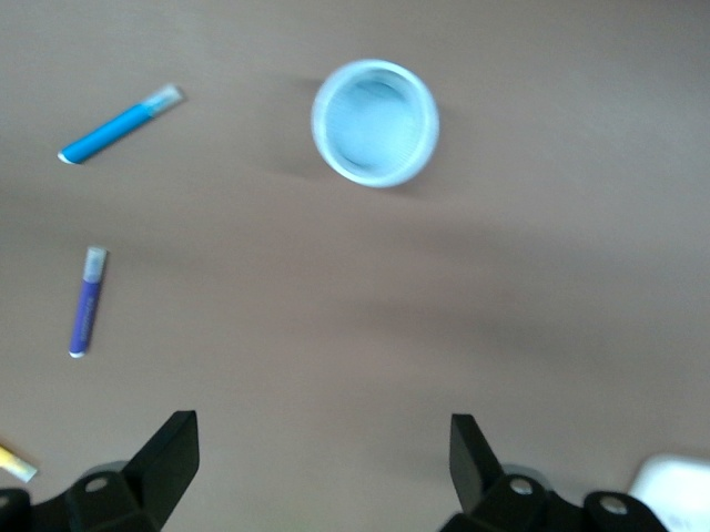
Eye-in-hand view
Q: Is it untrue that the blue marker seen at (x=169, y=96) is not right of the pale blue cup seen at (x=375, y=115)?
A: No
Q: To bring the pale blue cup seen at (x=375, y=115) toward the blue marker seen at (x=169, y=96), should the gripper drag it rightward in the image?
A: No
